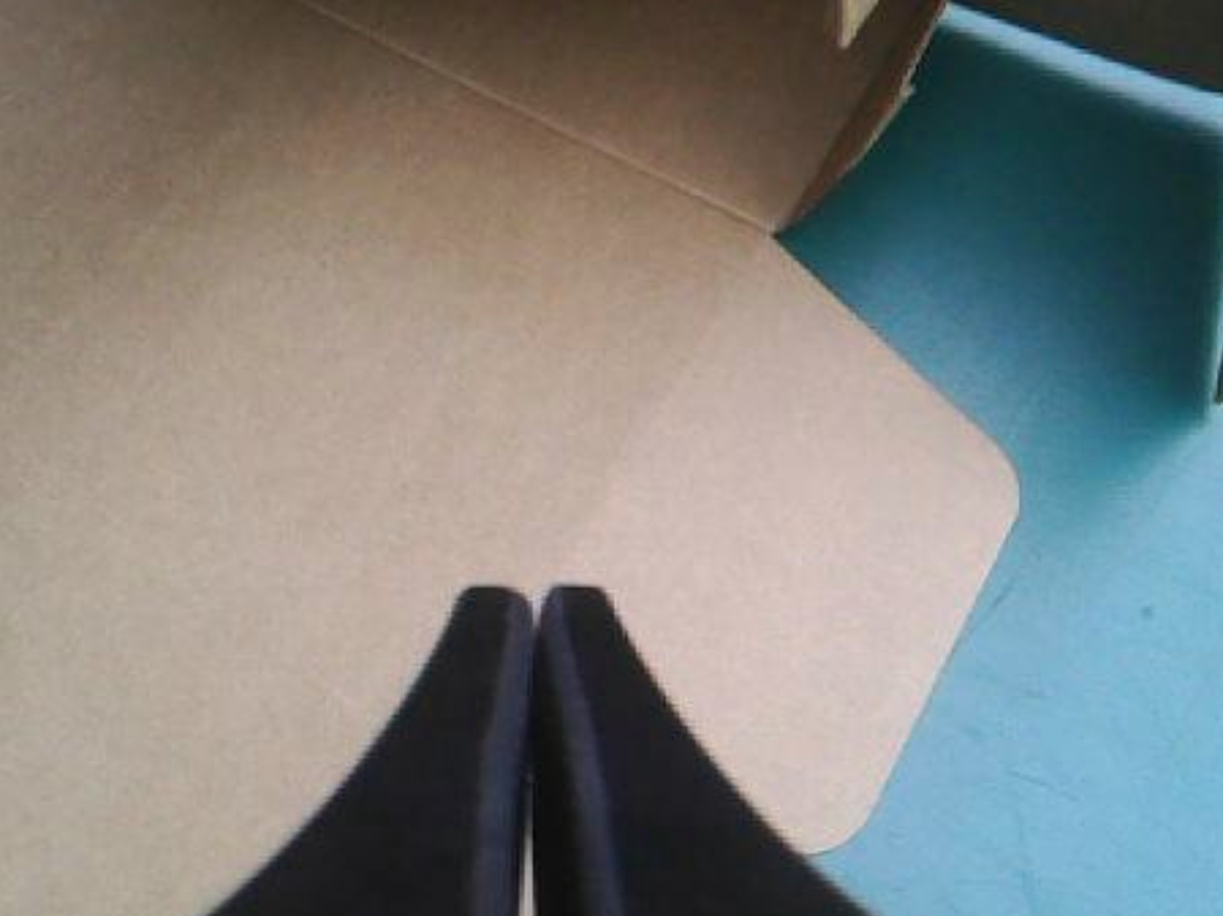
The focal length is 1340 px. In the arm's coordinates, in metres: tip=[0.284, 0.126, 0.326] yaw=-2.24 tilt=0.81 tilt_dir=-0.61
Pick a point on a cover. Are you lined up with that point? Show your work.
Cover: pixel (846, 515)
Going straight down, the gripper lands at: (575, 874)
Error right in the picture ≈ 0.077 m
Error up in the picture ≈ 0.094 m
Picture right, in the arm's axes = (cos(yaw), sin(yaw)) = (cos(-2.24), sin(-2.24)) = (-0.620, -0.784)
Picture up, in the arm's axes = (-sin(yaw), cos(yaw)) = (0.784, -0.620)
Move = error right × picture right + error up × picture up = 0.077 × (-0.620, -0.784) + 0.094 × (0.784, -0.620) = (0.026, -0.119) m
Goal = tip + move = (0.284, 0.126) + (0.026, -0.119) = (0.310, 0.007) m
Distance to move = √(0.026² + (-0.119)²) = 0.122 m
Lined up (within 0.02 m)? 0.122 ≥ 0.02, so no
